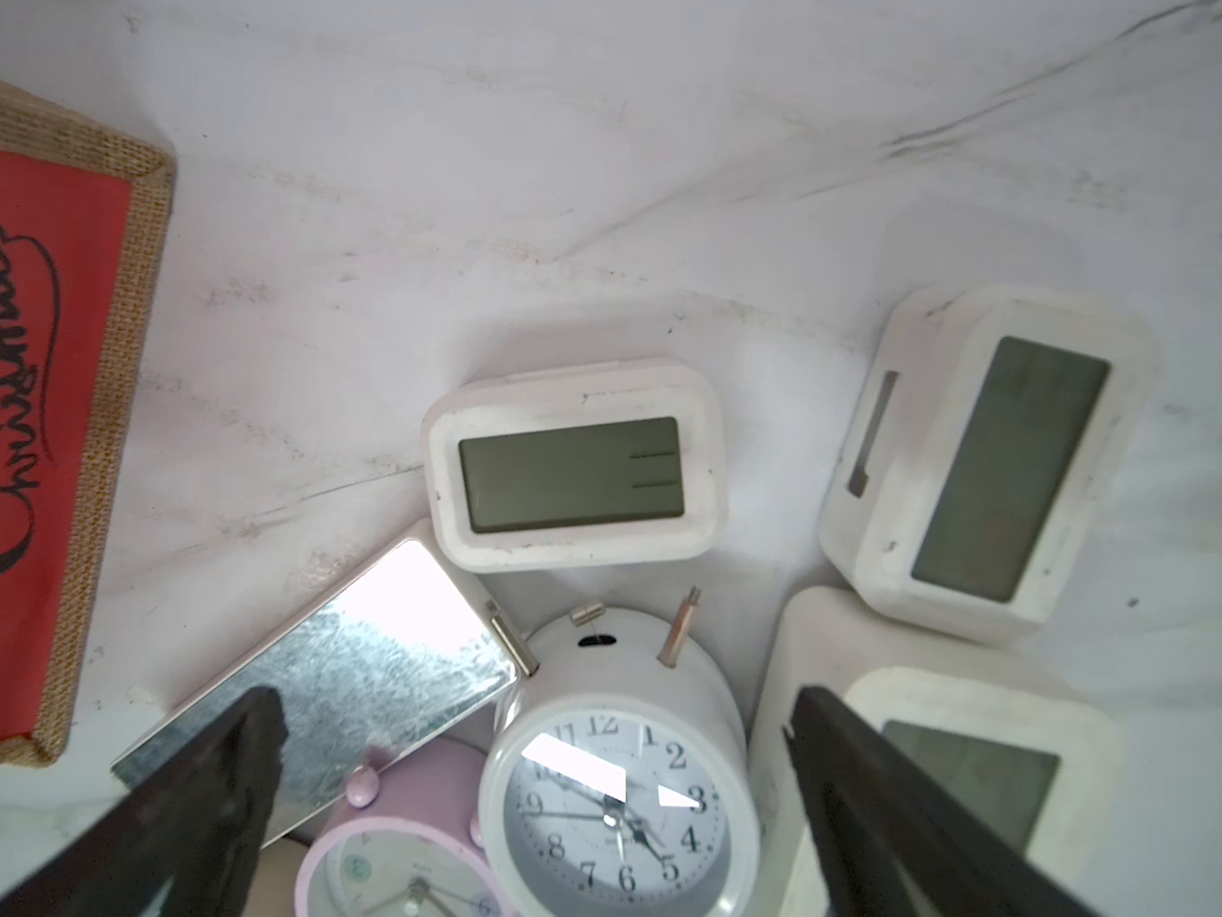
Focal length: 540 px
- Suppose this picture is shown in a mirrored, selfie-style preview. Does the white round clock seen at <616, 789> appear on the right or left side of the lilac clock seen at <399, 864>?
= left
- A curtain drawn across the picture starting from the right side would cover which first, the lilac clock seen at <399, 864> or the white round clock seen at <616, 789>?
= the white round clock
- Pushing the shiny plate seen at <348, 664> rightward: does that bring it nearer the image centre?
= yes
